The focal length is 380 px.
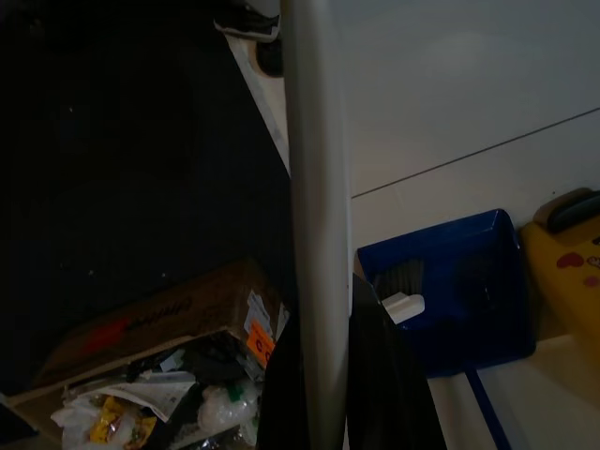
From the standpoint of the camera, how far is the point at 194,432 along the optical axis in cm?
64.5

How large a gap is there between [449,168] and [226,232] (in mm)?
413

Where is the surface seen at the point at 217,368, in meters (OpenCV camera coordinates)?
(-0.141, 0.254, 0.643)

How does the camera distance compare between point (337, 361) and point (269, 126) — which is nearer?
point (337, 361)

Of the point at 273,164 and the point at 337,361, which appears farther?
the point at 273,164

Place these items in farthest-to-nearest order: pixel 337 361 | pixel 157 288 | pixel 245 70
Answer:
pixel 157 288 > pixel 245 70 > pixel 337 361

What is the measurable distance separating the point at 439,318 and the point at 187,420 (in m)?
0.536

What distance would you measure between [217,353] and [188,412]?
135mm

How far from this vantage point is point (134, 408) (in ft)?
2.264

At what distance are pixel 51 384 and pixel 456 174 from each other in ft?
2.668

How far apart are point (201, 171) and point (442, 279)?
0.516 m

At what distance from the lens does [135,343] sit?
0.653 meters

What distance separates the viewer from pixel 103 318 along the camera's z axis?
0.826 metres

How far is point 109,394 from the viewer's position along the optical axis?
64.5cm

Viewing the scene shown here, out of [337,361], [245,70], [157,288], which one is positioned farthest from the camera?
[157,288]

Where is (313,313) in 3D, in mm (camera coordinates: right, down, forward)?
(2, 15, 62)

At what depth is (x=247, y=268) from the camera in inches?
27.41

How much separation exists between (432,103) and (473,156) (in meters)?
0.121

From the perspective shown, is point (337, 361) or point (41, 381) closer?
point (337, 361)

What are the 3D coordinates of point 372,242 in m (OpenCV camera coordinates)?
(0.140, 0.043, 0.731)

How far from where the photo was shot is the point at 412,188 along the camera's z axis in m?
0.675

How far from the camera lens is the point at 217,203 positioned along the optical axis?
0.669m

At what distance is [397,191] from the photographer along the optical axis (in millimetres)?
679
